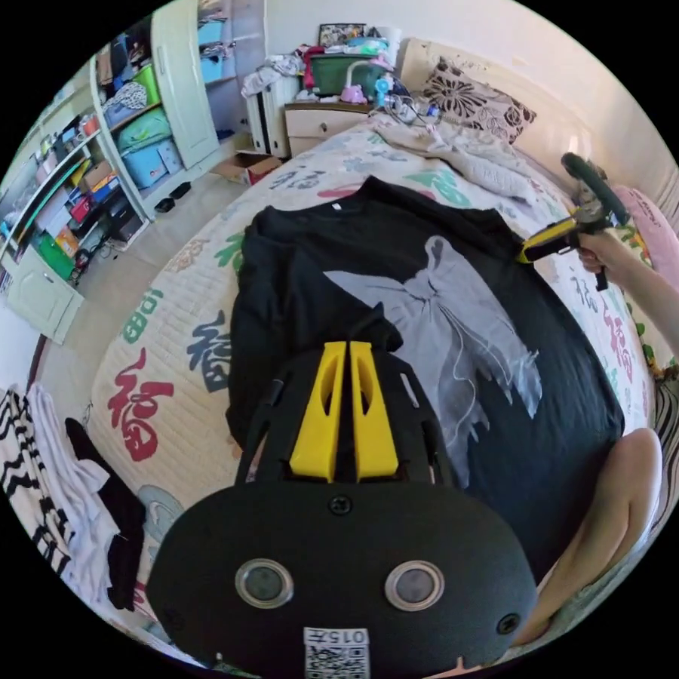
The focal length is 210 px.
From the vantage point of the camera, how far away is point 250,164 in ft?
3.159

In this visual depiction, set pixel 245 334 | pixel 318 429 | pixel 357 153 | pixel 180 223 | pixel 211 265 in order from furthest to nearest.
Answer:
pixel 180 223
pixel 357 153
pixel 211 265
pixel 245 334
pixel 318 429

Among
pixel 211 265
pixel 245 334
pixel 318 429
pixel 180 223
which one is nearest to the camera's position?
pixel 318 429

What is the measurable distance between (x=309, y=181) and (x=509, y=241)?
368 mm

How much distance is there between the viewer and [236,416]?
0.536ft

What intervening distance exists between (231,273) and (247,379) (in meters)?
0.138

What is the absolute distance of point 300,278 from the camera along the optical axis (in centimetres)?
21.4

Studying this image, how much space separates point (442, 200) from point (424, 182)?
0.228 feet

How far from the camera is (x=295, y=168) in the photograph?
14.17 inches

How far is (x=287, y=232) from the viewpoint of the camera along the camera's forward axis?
0.252m

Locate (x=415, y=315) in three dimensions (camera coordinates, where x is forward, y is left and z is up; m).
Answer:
(0.206, -0.077, 0.024)

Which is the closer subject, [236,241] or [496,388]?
[496,388]

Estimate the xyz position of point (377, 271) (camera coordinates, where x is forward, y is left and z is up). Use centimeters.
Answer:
(22.8, -4.2, 7.7)

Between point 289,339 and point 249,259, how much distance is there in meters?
0.120

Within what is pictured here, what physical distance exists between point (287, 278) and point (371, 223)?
0.145 m

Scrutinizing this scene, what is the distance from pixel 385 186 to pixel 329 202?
0.305 feet

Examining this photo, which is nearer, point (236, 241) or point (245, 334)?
point (245, 334)

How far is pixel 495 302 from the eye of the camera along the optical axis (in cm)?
21.7

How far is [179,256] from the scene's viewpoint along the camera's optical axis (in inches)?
10.11

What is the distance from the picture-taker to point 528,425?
0.159 metres

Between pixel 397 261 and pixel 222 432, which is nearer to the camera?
pixel 222 432

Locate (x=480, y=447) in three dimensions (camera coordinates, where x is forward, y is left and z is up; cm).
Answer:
(15.5, -13.0, -10.1)

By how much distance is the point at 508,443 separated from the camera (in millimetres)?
154
